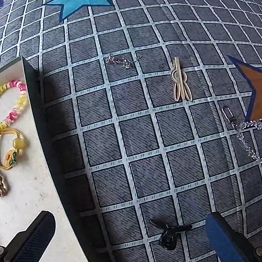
<question>Could you estimate how far the white tray seen at <57, 257> is from the camera? No need to be exact. Tell me briefly.</question>
<answer>6 inches.</answer>
<question>Estimate how far from the lens point <59, 71> is. No need to be exact. Tell me briefly.</question>
<answer>The camera is 8 inches from point <59, 71>.</answer>
<question>Do you think the beige clip seen at <180, 81> or the black hair clip seen at <168, 234> is closer to the camera? Tell me briefly.</question>
<answer>Pretty sure it's the black hair clip.</answer>
